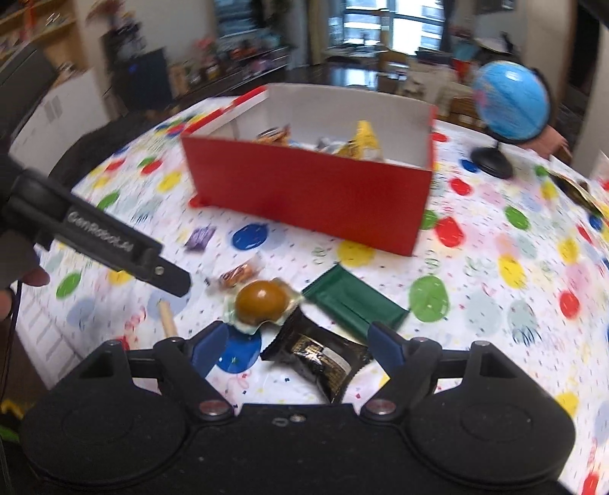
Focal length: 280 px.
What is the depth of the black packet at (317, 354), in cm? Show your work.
Real span ≈ 4.1 cm
Edges: (303, 377), (332, 332)
Span in pixels = √((332 - 303)² + (377 - 332)²) = 54 px
Distance = focal length × real span / span in pixels = 280 × 4.1 / 54 = 21.3 cm
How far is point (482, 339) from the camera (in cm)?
21.8
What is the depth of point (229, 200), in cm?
34.2
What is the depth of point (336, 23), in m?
3.54
